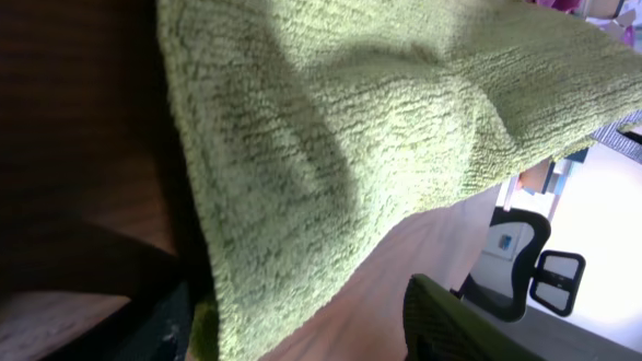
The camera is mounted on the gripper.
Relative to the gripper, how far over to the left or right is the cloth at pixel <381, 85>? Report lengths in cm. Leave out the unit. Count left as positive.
-3.0

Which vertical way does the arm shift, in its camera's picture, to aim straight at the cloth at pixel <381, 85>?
up

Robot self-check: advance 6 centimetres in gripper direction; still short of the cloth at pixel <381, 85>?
no

